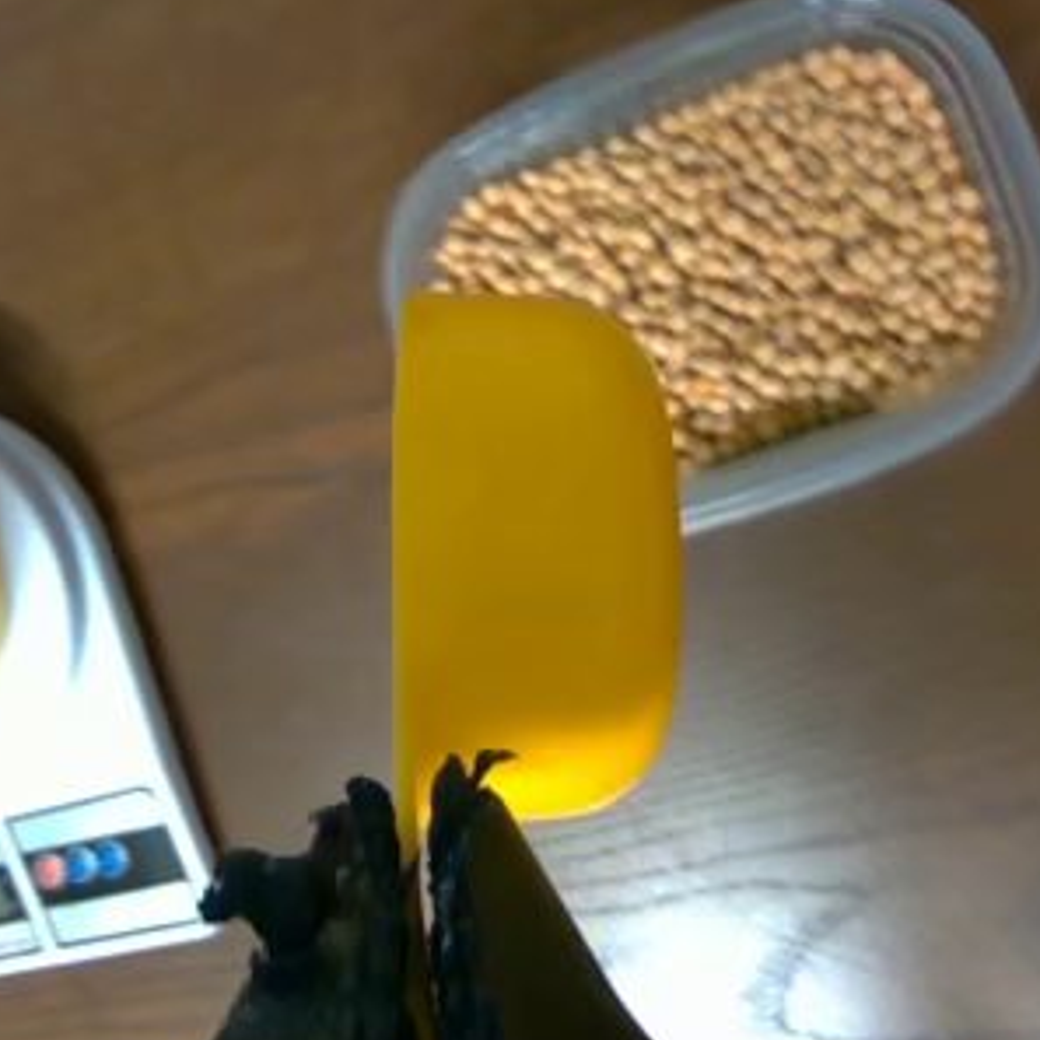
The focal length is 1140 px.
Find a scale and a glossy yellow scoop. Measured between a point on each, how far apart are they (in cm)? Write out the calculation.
Scale: pixel (29, 866), depth ≈ 42.9 cm
Glossy yellow scoop: pixel (537, 481), depth ≈ 10.9 cm
Gap across the image ≈ 20.9 cm
Depth gap = 42.9 − 10.9 = 32.0 cm
Distance = √(gap across the image² + depth gap²) = √(20.9² + 32.0²) = 38.2 cm
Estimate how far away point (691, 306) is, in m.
0.308
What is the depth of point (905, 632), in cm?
34.5
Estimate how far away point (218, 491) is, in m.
0.412
